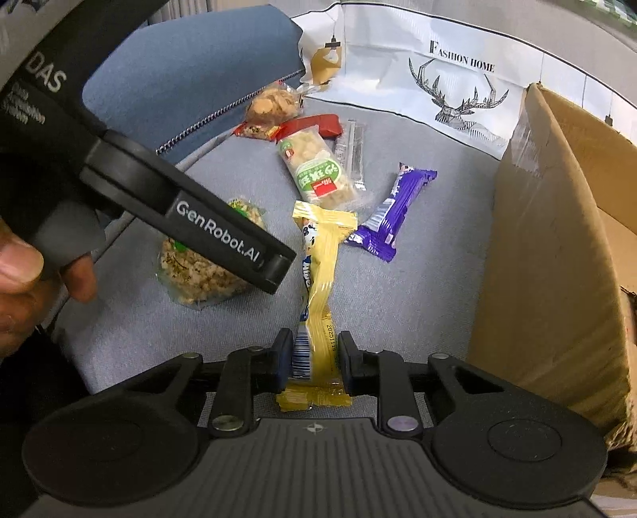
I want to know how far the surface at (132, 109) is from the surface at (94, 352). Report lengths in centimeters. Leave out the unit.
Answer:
21.7
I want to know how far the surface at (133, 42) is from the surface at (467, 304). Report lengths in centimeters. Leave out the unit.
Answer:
40.0
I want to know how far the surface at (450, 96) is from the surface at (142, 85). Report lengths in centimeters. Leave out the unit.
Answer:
47.9
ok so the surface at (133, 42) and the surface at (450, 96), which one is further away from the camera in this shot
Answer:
surface at (450, 96)
